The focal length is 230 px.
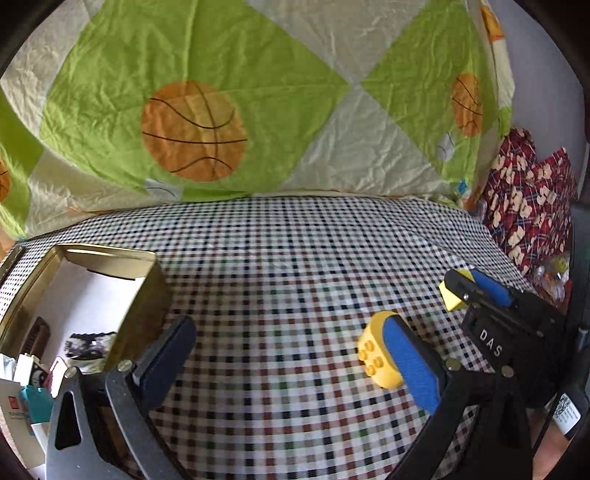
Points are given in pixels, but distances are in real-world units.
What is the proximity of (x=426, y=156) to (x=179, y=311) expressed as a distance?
48.6cm

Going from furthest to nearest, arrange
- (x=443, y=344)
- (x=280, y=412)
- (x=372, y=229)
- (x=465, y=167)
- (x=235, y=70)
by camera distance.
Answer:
(x=465, y=167)
(x=372, y=229)
(x=235, y=70)
(x=443, y=344)
(x=280, y=412)

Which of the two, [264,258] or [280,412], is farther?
[264,258]

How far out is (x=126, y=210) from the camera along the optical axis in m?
0.331

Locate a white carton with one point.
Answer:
[14,410]

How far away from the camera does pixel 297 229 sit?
311mm

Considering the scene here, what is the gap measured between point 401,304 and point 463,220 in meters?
0.311

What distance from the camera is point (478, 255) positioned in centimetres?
29.7

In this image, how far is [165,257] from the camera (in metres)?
0.251

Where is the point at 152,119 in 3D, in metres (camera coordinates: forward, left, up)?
(0.227, 0.186, 0.182)

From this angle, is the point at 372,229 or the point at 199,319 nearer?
the point at 199,319

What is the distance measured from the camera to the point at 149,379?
0.197ft

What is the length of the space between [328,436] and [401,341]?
0.097m

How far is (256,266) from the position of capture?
25.1cm

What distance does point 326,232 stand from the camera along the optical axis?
0.310m

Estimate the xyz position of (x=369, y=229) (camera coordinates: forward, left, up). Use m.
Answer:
(0.325, -0.123, 0.035)

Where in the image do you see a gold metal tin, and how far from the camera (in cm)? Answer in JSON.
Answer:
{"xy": [148, 281], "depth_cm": 15.8}

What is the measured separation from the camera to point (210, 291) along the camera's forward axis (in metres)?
0.218

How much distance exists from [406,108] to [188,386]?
480 millimetres

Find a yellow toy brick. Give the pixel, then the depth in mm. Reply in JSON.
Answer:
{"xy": [375, 356], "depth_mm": 149}
